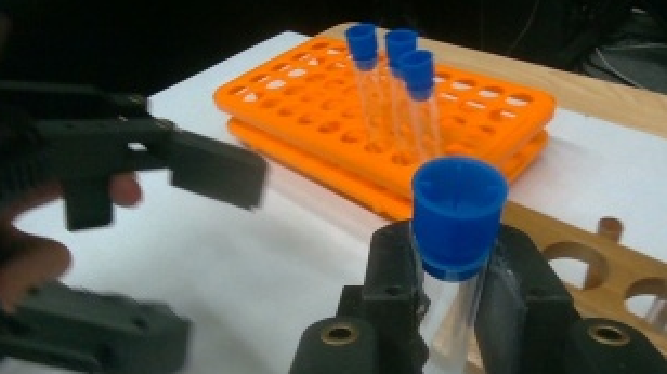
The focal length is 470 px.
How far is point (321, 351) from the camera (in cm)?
6.4
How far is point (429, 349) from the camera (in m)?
0.094
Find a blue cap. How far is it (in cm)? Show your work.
Position in the image: (460, 184)
Opposite edges: (455, 280), (461, 157)
Size in the image = √((461 − 455)² + (280 − 157)²) = 123 px
True size ≈ 2.1 cm
Distance = focal length × true size ÷ size in the image = 470 × 2.1 ÷ 123 = 8.0 cm
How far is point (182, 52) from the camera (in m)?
1.044
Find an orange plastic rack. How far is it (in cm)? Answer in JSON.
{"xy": [291, 102], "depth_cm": 34.9}
